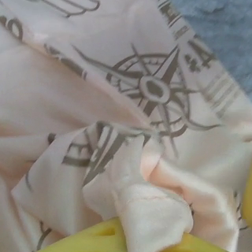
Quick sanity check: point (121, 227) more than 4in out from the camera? No.
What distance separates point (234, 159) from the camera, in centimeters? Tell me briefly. In camera coordinates, point (234, 159) has a depth of 21.4cm.
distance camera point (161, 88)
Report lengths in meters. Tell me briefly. In camera coordinates, point (161, 88) has a depth of 0.230m.
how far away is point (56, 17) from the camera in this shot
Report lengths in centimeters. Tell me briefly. From where the picture was taken, point (56, 17) is about 21.7cm away.
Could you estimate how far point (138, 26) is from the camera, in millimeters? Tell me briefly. The distance between the lens and point (138, 26) is 251mm.
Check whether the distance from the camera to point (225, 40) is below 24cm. No.
